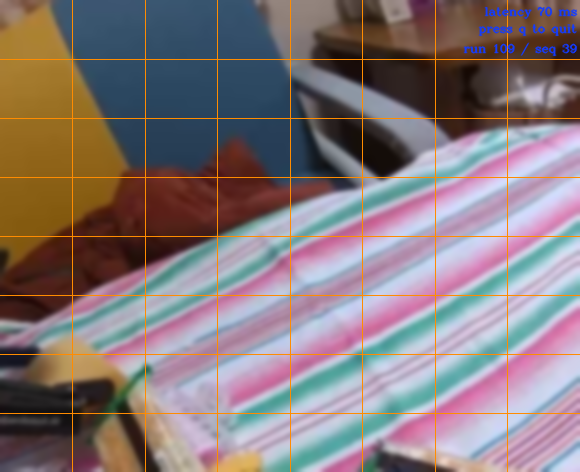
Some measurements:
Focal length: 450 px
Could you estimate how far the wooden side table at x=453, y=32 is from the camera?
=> 83.0 cm.
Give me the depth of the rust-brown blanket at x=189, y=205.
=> 44.4 cm.
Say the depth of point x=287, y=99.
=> 90.2 cm.
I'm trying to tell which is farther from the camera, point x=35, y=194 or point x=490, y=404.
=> Point x=35, y=194.
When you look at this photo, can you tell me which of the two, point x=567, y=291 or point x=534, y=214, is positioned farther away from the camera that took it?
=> Point x=534, y=214.
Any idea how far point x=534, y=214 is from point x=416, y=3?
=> 87.1 cm.
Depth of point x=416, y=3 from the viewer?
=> 100.6 cm.
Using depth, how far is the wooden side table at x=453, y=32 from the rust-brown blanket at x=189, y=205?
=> 71.8 cm.
